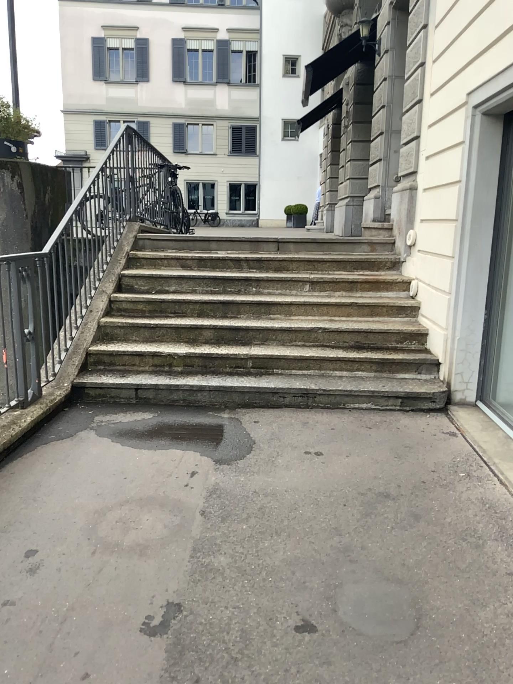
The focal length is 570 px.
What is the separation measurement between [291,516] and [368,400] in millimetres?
1790

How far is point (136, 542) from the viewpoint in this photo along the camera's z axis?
2.45 meters

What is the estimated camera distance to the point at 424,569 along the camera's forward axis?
2.27 meters

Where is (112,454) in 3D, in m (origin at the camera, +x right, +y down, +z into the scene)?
(-0.84, 0.70, 3.33)

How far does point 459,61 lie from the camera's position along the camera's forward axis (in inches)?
165

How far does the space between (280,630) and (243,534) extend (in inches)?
24.0

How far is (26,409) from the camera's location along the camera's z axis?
3658 millimetres

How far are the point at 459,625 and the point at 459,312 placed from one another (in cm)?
267

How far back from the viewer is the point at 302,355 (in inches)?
180

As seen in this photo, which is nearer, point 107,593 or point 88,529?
point 107,593

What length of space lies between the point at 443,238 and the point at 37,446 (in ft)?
11.0

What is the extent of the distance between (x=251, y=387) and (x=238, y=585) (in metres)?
2.15

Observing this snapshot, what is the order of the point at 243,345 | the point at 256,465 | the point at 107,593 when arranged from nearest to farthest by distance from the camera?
1. the point at 107,593
2. the point at 256,465
3. the point at 243,345

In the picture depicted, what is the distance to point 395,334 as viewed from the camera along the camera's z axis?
4898 millimetres

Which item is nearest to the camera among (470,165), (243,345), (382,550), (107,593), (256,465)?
(107,593)

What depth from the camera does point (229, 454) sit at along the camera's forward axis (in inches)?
131

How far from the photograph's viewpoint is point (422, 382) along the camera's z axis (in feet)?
14.0

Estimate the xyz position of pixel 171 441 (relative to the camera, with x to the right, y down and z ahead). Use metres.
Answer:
(-0.53, 0.67, 3.56)

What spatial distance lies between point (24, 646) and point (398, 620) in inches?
49.5

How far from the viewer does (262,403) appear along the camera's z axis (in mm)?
4250

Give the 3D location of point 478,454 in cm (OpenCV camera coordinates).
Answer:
(133, 71, 339)

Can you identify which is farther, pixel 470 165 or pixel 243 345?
pixel 243 345
